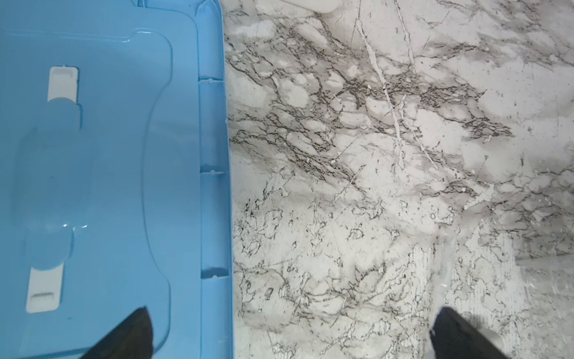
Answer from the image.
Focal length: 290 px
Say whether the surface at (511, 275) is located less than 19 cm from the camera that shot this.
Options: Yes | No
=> No
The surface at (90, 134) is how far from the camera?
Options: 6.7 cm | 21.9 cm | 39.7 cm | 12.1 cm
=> 21.9 cm
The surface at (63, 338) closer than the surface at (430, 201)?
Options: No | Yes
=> Yes
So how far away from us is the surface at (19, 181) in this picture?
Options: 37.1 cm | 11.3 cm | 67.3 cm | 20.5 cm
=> 20.5 cm
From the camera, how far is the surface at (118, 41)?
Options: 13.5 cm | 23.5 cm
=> 23.5 cm
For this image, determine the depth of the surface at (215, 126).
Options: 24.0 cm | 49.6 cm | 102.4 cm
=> 24.0 cm
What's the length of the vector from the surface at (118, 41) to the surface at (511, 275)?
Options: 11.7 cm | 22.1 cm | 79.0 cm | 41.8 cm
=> 41.8 cm
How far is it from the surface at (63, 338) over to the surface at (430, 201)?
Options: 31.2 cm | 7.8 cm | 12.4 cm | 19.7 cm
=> 31.2 cm
